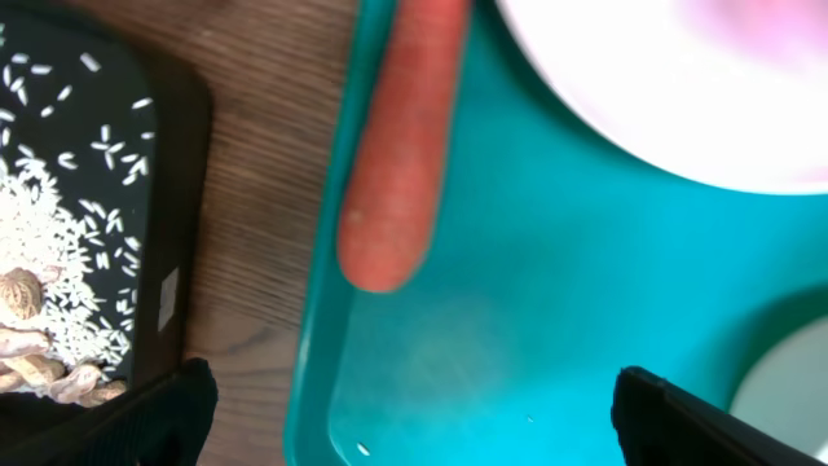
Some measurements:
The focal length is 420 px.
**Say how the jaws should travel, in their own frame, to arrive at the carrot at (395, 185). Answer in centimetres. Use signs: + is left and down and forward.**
(+1, -3, +5)

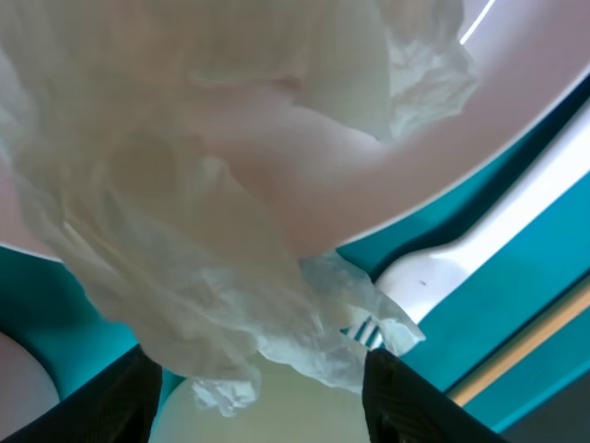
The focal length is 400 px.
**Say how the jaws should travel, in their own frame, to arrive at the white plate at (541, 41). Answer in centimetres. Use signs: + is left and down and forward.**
(-6, -7, +2)

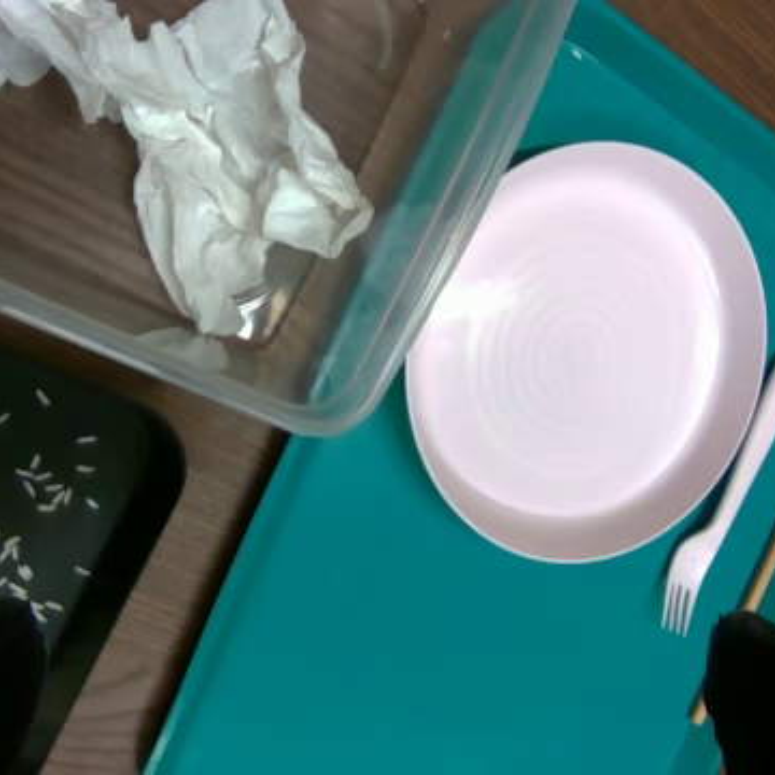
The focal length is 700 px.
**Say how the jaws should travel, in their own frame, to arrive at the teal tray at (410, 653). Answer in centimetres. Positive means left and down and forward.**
(-2, +18, +17)

